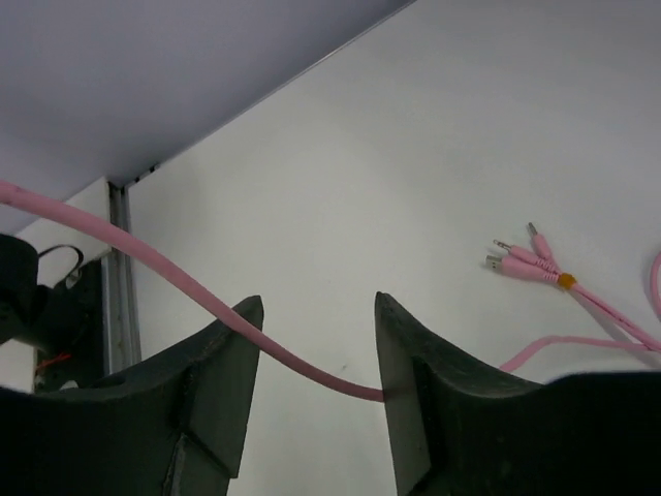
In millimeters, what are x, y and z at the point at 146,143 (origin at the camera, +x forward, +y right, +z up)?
(648, -298, 172)

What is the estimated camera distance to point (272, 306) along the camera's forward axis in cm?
38.5

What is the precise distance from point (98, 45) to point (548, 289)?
23.92 inches

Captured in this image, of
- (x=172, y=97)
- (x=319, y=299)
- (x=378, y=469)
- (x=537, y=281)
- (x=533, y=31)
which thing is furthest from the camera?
(x=172, y=97)

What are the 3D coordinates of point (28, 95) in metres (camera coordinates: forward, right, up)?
(0.547, -0.412, 0.211)

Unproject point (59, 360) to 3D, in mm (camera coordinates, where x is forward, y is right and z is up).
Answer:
(451, -306, -122)

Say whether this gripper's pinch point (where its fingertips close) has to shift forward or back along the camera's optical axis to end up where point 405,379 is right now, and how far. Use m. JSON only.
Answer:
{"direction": "back", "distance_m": 0.060}

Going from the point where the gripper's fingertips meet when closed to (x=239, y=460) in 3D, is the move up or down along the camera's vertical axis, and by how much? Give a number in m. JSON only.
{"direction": "down", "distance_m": 0.039}

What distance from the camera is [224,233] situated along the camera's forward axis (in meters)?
0.470

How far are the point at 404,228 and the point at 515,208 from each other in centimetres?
9.5

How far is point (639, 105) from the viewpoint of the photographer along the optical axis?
34.3 cm

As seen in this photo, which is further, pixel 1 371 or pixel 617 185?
pixel 1 371

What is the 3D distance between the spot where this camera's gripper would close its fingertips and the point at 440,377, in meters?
0.080

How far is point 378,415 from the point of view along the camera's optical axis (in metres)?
0.292

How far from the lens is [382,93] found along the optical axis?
1.620 feet

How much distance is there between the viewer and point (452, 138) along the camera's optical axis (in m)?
0.408

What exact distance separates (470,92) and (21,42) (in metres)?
0.550

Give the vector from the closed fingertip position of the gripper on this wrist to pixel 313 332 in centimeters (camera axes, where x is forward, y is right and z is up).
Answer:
(20.2, -1.1, -5.0)

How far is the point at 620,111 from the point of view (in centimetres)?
34.8

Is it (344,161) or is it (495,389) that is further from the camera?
(344,161)

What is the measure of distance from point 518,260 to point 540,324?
0.051 m

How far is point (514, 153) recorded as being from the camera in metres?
0.368

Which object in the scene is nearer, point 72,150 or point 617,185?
point 617,185

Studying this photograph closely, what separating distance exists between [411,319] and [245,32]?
0.600m

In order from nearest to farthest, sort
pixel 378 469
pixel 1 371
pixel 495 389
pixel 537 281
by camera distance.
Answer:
pixel 495 389
pixel 378 469
pixel 537 281
pixel 1 371

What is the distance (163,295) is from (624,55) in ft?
1.716

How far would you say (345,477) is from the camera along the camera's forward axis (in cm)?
27.8
